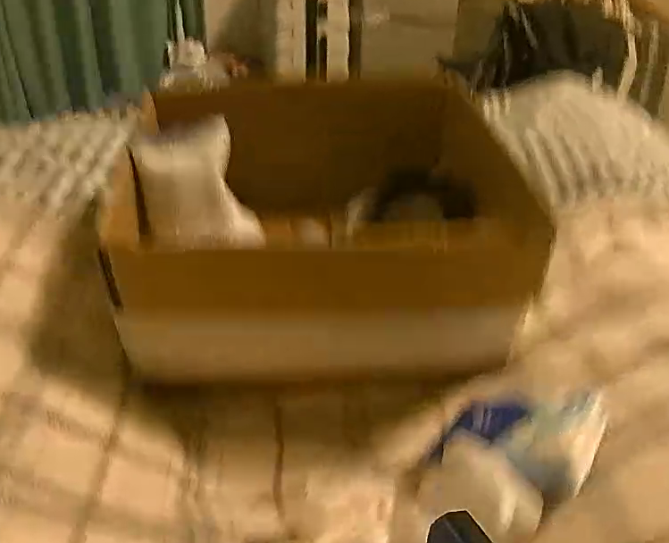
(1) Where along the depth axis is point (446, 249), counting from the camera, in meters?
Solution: Looks like 0.237 m.
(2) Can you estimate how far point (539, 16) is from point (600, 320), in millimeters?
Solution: The distance is about 1303 mm.
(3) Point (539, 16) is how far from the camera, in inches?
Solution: The camera is 51.4 in from point (539, 16).
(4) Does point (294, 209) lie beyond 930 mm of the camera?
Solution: no
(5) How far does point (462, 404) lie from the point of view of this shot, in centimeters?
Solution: 28.2 cm, roughly.
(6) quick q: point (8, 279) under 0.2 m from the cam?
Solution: no
